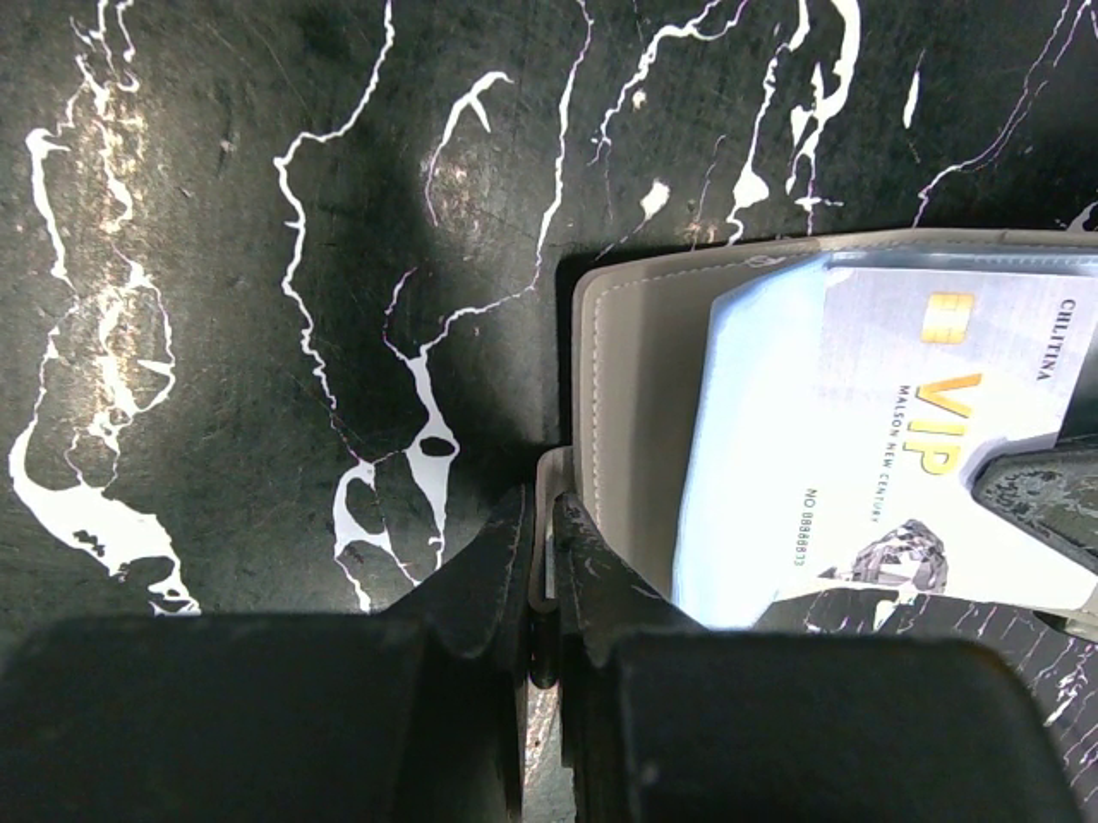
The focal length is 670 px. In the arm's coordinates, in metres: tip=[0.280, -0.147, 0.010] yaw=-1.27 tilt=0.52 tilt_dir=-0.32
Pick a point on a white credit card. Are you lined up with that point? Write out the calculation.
White credit card: pixel (947, 369)
Going straight down, the gripper lands at: (542, 504)
Offset right in the picture: about 0.090 m
Offset up in the picture: about 0.029 m
Picture right, in the arm's axes = (cos(yaw), sin(yaw)) = (cos(-1.27), sin(-1.27)) = (0.296, -0.955)
Picture up, in the arm's axes = (-sin(yaw), cos(yaw)) = (0.955, 0.296)
Move = offset right * picture right + offset up * picture up = 0.090 * (0.296, -0.955) + 0.029 * (0.955, 0.296) = (0.054, -0.077) m
New position = tip + move = (0.280, -0.147) + (0.054, -0.077) = (0.334, -0.224) m
Distance to move = sqrt(0.054^2 + (-0.077)^2) = 0.094 m
Lined up (within 0.02 m)? 0.094 >= 0.02, so no
